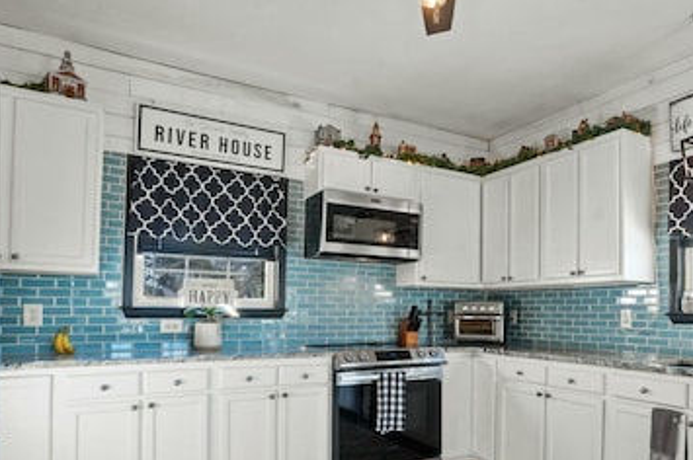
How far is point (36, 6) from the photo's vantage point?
3433mm

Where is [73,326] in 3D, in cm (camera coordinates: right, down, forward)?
(-156, 59, 361)

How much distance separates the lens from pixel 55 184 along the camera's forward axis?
338 cm

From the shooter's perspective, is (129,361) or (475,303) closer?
(129,361)

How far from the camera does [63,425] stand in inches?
119

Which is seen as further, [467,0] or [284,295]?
[284,295]

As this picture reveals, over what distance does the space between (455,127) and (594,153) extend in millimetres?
1553

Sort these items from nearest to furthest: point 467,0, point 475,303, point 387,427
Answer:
point 467,0
point 387,427
point 475,303

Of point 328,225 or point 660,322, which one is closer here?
point 660,322

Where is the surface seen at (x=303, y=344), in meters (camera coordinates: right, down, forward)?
(-0.29, 0.85, 4.19)

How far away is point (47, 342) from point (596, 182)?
11.2ft

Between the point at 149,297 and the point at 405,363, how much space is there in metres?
1.68

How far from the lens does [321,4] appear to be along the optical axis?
3114 millimetres

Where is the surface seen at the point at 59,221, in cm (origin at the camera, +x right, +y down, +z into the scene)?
(-148, -2, 336)

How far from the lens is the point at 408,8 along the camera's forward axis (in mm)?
3066

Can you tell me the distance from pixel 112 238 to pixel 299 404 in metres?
1.52

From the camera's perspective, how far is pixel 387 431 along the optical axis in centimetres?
361

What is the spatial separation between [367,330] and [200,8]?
242cm

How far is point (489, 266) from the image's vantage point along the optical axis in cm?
442

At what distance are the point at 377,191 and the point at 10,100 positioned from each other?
212 cm

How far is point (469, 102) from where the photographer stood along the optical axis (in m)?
4.25

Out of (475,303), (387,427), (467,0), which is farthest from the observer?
(475,303)

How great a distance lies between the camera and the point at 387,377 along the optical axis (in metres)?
3.66
